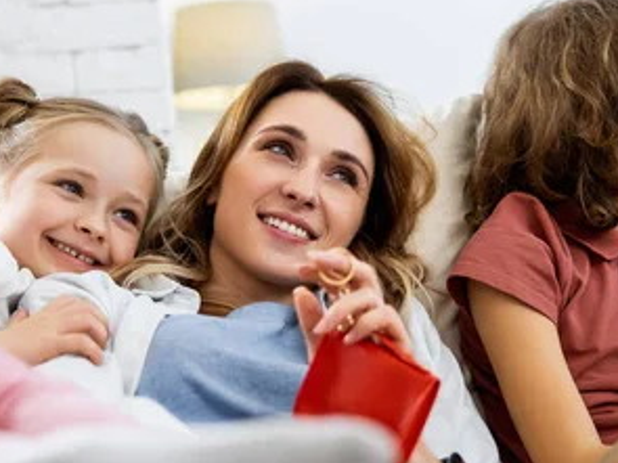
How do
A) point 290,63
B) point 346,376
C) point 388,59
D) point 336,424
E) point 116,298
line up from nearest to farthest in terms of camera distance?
point 336,424
point 346,376
point 116,298
point 290,63
point 388,59

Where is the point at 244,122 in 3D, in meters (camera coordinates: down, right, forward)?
(-0.15, -0.09, 1.83)

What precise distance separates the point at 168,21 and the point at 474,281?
2792 mm

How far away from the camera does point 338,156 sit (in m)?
1.77

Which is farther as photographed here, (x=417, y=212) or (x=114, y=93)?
(x=114, y=93)

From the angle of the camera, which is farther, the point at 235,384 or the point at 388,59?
the point at 388,59

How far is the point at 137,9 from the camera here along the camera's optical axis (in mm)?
3389

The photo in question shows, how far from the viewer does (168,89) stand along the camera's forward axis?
3.40 m

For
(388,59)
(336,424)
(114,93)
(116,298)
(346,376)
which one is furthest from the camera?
(388,59)

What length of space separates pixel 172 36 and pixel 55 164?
94.1 inches

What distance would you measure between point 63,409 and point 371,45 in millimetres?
3442

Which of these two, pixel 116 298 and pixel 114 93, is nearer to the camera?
pixel 116 298

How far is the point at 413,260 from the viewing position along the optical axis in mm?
1753

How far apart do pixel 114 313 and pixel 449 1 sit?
2938mm

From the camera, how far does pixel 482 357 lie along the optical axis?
5.57ft

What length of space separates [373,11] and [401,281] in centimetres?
270

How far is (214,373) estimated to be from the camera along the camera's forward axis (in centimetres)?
151

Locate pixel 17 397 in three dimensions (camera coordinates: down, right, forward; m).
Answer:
(0.11, -0.20, 0.95)

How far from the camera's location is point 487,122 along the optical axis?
6.05 ft

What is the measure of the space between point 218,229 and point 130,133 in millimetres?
167

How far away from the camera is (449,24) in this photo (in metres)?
4.28

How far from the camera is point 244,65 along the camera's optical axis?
152 inches

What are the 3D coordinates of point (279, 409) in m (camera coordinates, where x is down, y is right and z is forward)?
(0.19, -0.03, 1.50)
